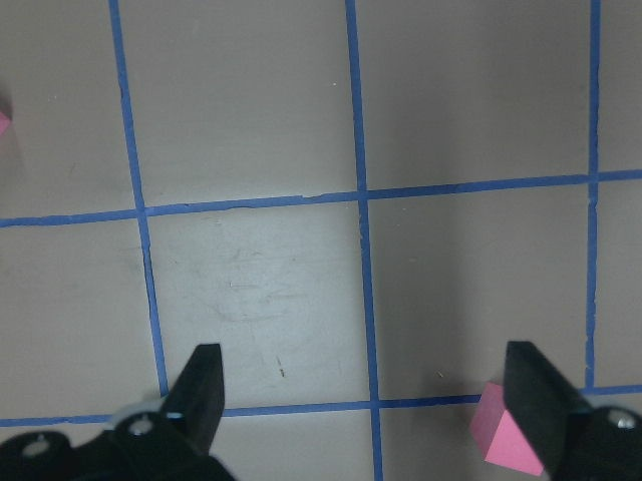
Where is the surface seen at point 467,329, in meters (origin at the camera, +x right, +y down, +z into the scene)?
(0.151, 0.099, 0.510)

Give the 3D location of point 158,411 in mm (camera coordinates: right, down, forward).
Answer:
(-39, 40, 108)

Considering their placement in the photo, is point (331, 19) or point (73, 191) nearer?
point (331, 19)

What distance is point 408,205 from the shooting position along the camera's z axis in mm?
491

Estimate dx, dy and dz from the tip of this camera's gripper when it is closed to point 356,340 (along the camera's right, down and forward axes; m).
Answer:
(0.019, 0.073, 0.356)

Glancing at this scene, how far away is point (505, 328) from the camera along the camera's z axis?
1.669 ft

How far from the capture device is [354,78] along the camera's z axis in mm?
473

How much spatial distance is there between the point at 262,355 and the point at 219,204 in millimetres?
172

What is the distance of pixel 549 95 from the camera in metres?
0.471

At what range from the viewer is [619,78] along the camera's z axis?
1.532ft

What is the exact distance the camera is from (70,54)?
18.71 inches

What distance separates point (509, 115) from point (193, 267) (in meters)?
0.365

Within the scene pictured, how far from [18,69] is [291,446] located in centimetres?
49.9

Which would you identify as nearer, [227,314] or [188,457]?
[188,457]

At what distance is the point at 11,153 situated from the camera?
0.492m

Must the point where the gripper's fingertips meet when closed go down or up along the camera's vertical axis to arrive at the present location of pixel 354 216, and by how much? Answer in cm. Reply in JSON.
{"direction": "up", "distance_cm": 6.1}

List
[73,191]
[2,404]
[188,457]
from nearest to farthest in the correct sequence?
[188,457] < [73,191] < [2,404]

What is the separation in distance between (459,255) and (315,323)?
0.172 meters

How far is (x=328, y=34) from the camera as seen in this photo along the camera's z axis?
1.533ft

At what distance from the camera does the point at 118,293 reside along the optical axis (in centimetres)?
51.4

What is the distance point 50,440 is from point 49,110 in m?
0.486

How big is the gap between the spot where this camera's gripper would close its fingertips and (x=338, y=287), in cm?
34.8

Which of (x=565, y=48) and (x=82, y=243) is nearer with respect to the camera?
(x=565, y=48)

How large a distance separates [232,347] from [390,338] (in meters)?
0.175

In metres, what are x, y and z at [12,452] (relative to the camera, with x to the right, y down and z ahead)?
(-0.061, 0.042, 0.090)

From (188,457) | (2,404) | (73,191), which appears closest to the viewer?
(188,457)

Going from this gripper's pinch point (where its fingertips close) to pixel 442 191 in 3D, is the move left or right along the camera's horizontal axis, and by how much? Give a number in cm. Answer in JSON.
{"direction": "right", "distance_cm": 10.7}
